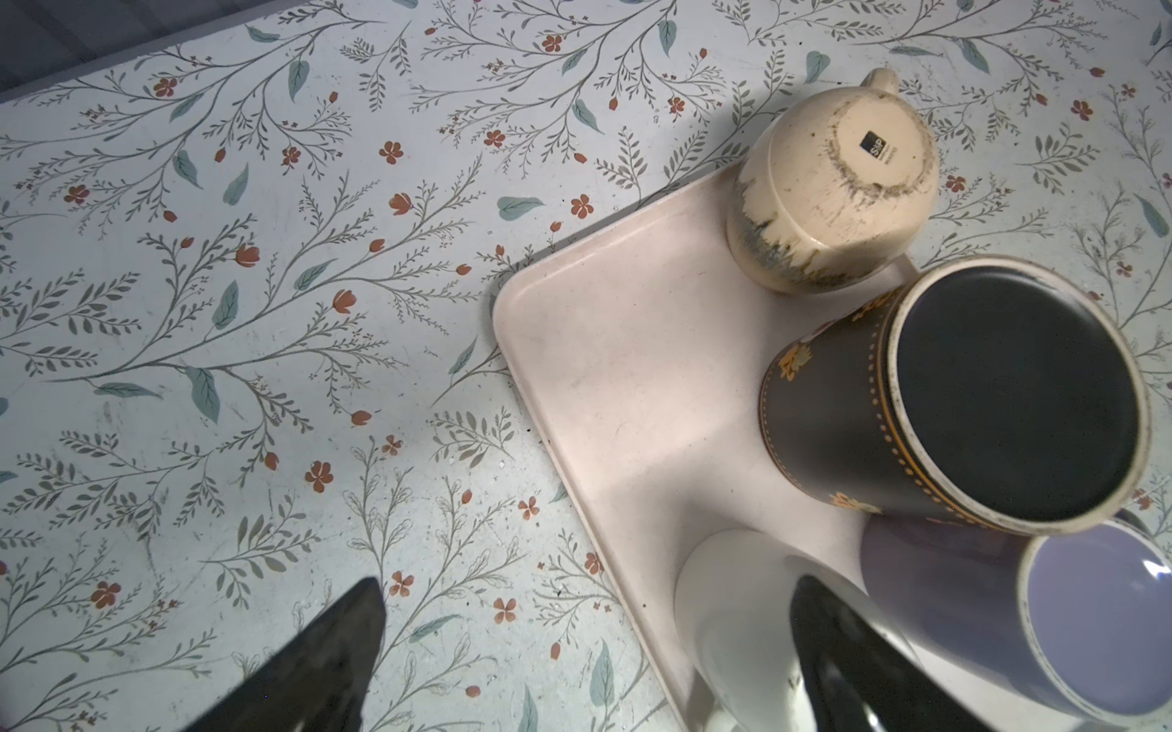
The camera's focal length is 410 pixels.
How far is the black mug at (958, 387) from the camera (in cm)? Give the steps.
Physical size ≈ 9.9 cm
Edges: (939, 519), (978, 256)
Size in the image = √((978 - 939)² + (519 - 256)²) = 266 px
Depth = focal length · physical size / size in the image = 410 · 9.9 / 266 = 15.3 cm
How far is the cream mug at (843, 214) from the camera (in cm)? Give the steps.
Physical size ≈ 9.3 cm
Edges: (782, 114), (877, 269)
Size in the image = √((877 - 782)² + (269 - 114)²) = 182 px
Depth = focal length · physical size / size in the image = 410 · 9.3 / 182 = 21.0 cm
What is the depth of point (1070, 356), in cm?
15.9
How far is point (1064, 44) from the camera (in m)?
0.334
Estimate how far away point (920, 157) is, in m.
0.201
